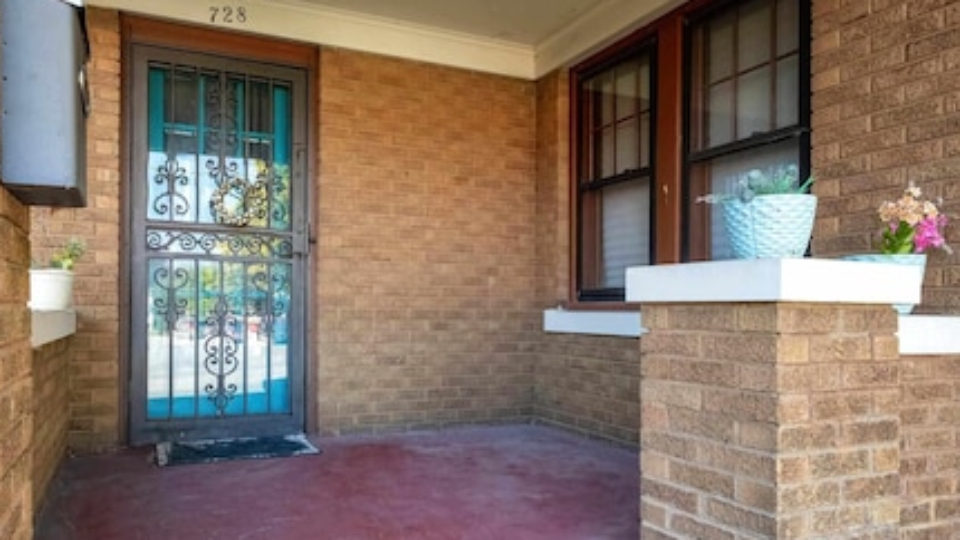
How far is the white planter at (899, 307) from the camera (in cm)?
219.7
